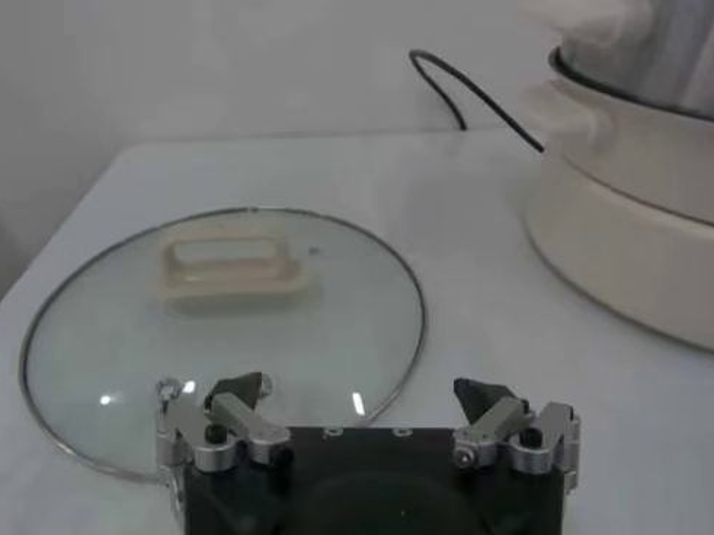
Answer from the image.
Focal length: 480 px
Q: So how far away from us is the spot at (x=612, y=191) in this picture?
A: roughly 32.0 cm
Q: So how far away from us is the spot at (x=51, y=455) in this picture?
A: roughly 24.6 cm
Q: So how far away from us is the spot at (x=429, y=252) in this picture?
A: roughly 41.6 cm
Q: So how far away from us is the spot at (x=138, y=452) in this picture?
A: roughly 24.6 cm
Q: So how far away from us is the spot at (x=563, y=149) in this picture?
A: roughly 34.6 cm
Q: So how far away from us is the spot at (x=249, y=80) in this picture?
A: roughly 57.7 cm
